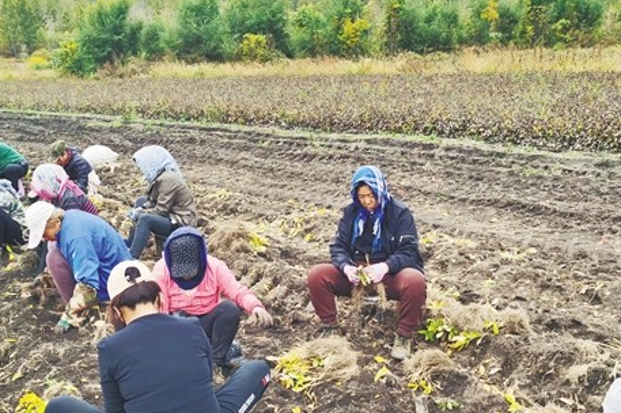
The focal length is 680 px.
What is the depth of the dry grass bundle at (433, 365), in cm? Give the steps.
Opposite edges: (403, 370), (452, 359)
Real size ≈ 31.9 cm
Apparent size = sqrt((452 - 403)^2 + (370 - 359)^2) = 50 px
Depth = focal length * real size / apparent size = 680 * 31.9 / 50 = 433.8 cm
